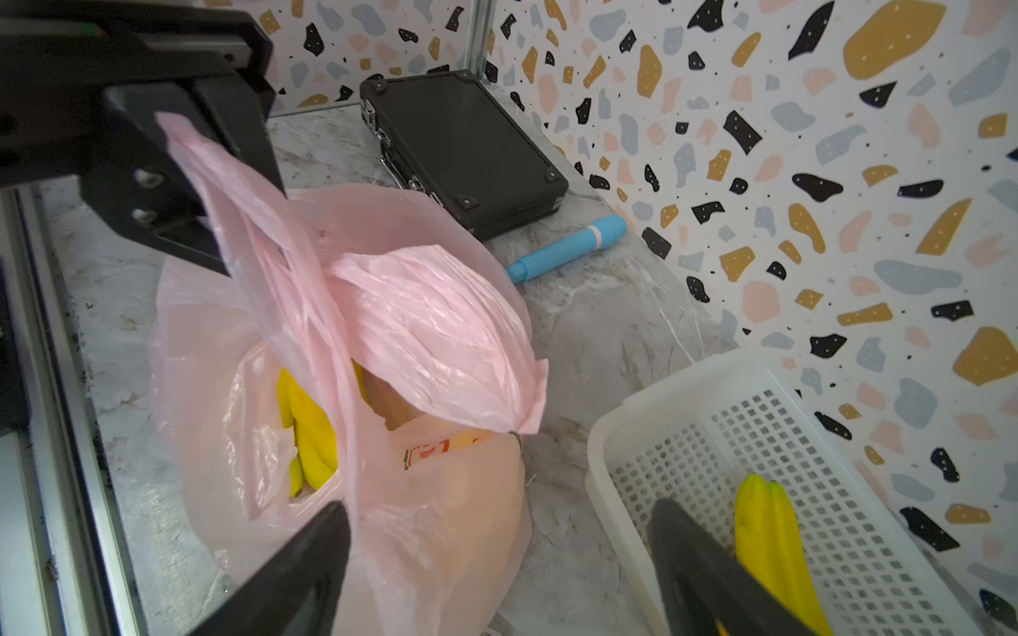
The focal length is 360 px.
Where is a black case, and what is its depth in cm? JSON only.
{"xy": [457, 151], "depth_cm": 51.7}
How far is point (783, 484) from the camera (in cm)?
39.3
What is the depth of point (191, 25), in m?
0.130
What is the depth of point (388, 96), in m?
0.542
